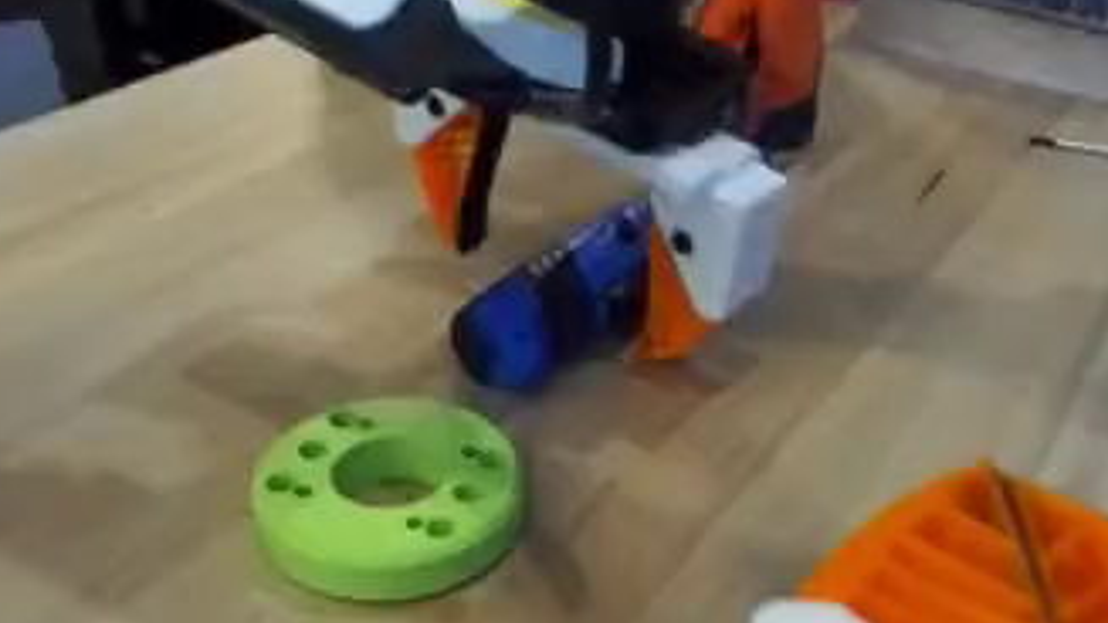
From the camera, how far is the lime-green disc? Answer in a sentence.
The depth is 434 mm.
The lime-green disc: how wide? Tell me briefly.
About 86 mm.
